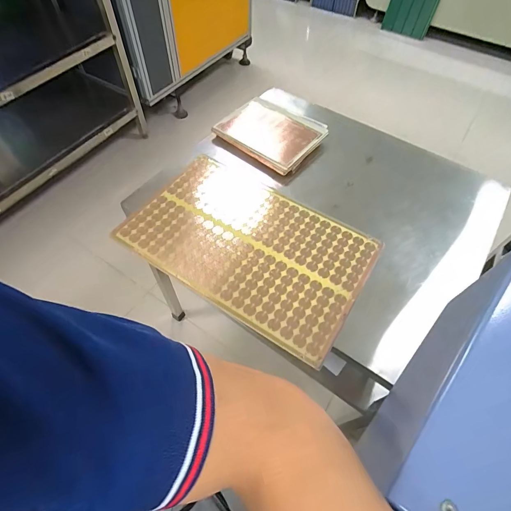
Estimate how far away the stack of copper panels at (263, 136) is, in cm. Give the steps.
Endpoints: (212, 128), (328, 133)
Actual size ≈ 29.8 cm
Apparent size = sqrt((328 - 212)^2 + (133 - 128)^2) = 116 px
Focal length ≈ 320 px
Distance = focal length * actual size / apparent size = 320 * 29.8 / 116 = 82.2 cm
